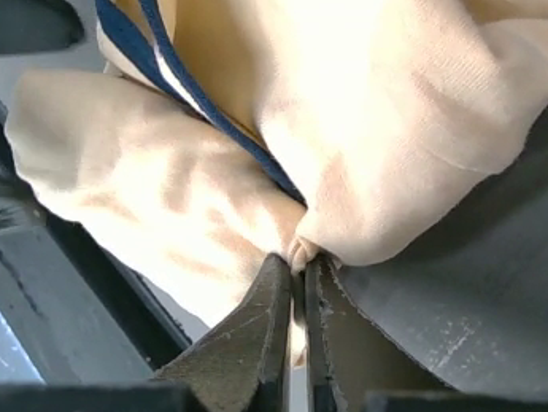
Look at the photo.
Input: How far away from the viewer does point (418, 223) sit?
A: 21 cm
B: 6 cm
C: 11 cm
D: 38 cm
Output: C
Input: Estimate how far from the lens point (254, 153) is.
A: 4 cm
B: 7 cm
C: 13 cm
Output: C
Input: How do point (383, 62) and point (92, 293) compare, which is closer to the camera?
A: point (92, 293)
B: point (383, 62)
Output: B
Input: Is point (107, 349) nearer the camera than point (320, 336), or is it the reverse?
A: point (107, 349)
B: point (320, 336)
Output: B
Input: Tell me the distance from the camera to point (10, 274).
A: 35 cm
B: 52 cm
Output: A
Input: Checking: how far is point (418, 223) from point (383, 62)?
A: 3 cm
B: 6 cm
Output: A
